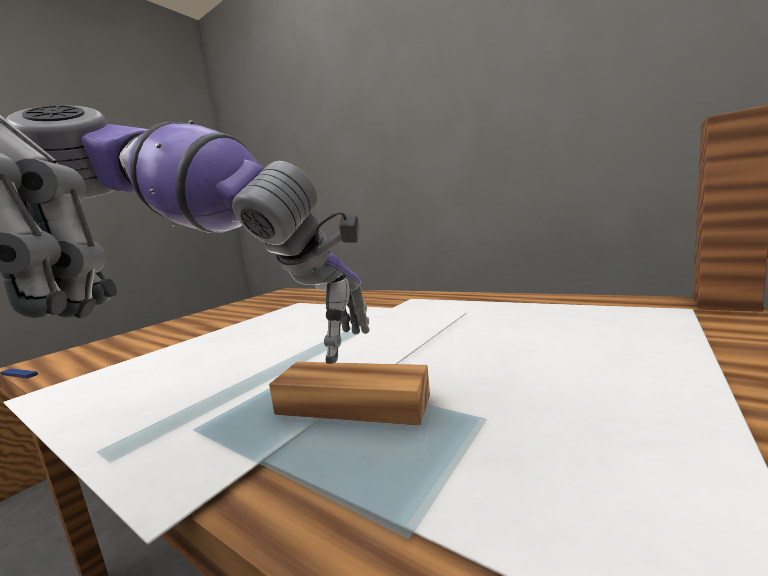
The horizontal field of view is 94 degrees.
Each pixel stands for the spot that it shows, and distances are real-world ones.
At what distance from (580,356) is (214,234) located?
2.620 metres

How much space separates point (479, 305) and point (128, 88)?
2513 millimetres

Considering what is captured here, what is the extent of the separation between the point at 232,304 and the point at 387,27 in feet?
4.971

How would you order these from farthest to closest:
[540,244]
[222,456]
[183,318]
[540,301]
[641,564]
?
1. [540,244]
2. [183,318]
3. [540,301]
4. [222,456]
5. [641,564]

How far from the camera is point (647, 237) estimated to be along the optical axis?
1347mm

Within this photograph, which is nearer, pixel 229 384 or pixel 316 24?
pixel 229 384

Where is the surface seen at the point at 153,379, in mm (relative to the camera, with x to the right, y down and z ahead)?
(-474, 188, 732)

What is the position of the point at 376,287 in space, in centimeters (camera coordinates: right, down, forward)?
(-4.5, -0.3, 213.7)

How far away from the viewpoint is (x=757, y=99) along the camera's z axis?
3.657 feet

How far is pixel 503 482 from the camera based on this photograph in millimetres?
355

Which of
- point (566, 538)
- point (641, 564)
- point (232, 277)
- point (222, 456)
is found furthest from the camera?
point (232, 277)

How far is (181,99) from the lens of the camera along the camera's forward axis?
2428 millimetres

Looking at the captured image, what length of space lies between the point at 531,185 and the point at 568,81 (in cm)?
39.8

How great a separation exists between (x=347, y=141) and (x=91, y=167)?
5.709 ft

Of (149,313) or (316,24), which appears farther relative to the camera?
(149,313)

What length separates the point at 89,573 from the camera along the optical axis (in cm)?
107.7

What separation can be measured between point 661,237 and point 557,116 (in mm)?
610

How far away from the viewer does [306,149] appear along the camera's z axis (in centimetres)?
221.0

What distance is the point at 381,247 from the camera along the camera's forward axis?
205.2cm

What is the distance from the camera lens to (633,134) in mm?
1304

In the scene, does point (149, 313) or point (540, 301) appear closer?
point (540, 301)

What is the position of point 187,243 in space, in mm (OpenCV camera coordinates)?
(-1365, -309, 2474)

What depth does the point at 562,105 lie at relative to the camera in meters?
1.407
